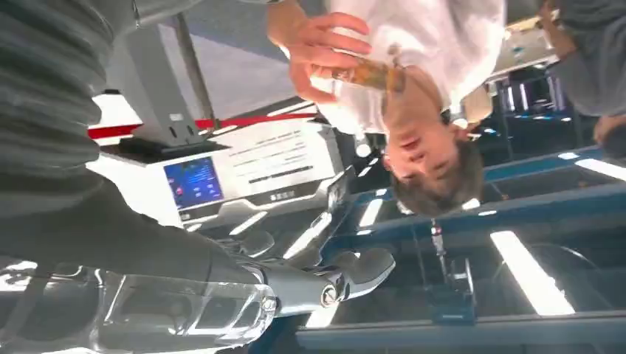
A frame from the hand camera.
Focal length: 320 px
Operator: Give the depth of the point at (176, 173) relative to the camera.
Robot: 9070 millimetres
